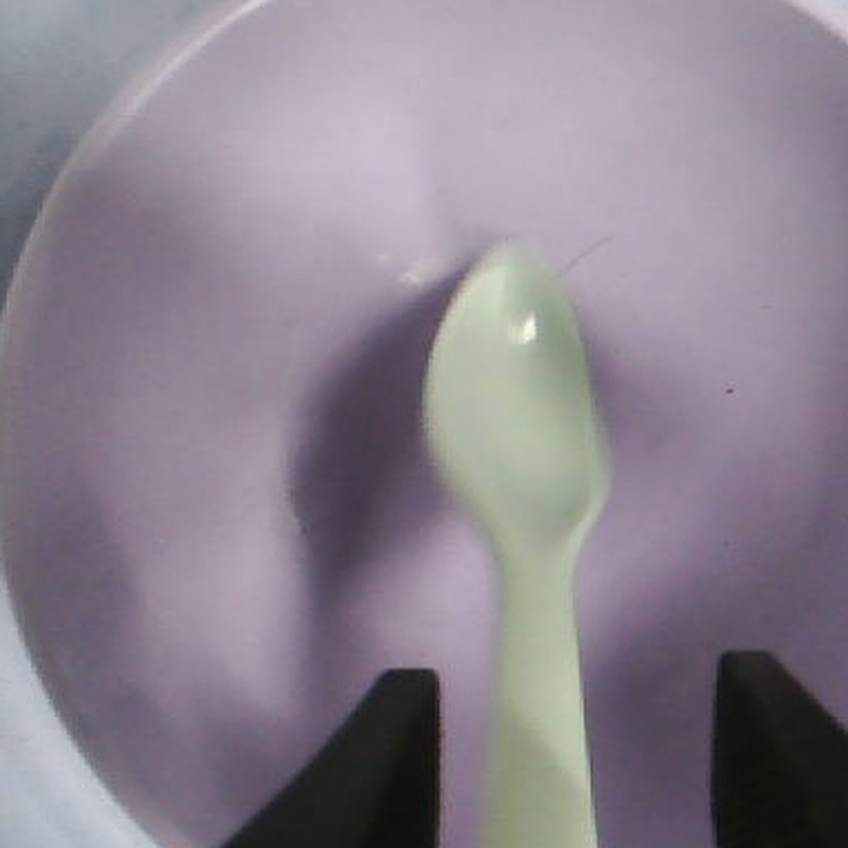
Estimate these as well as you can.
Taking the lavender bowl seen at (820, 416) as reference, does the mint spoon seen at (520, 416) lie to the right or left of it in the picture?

Left

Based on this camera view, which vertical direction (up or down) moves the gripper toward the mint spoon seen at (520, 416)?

Up

